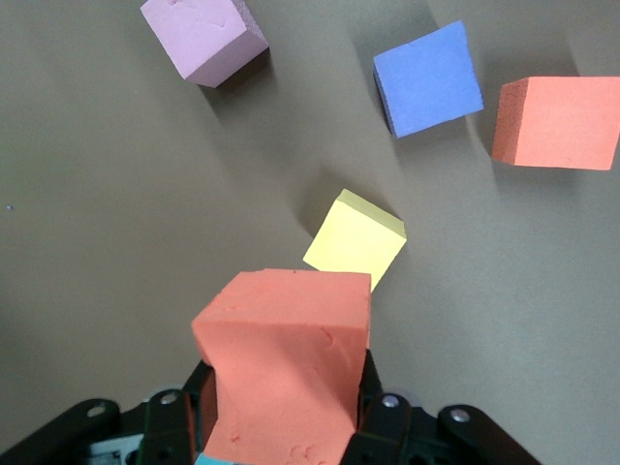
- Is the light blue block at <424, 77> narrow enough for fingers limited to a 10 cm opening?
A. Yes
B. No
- A.
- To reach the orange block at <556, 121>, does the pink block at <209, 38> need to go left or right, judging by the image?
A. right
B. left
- A.
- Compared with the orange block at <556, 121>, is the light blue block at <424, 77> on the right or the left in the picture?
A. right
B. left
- B.
